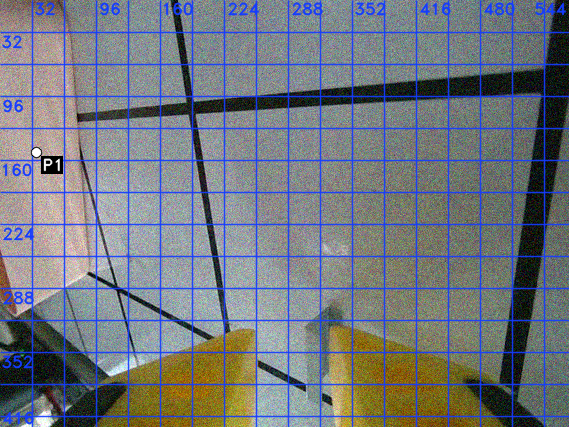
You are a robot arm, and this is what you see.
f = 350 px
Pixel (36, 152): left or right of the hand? For pixel (36, 152), it's left.
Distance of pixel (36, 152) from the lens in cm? Roughly 16.5 centimetres.
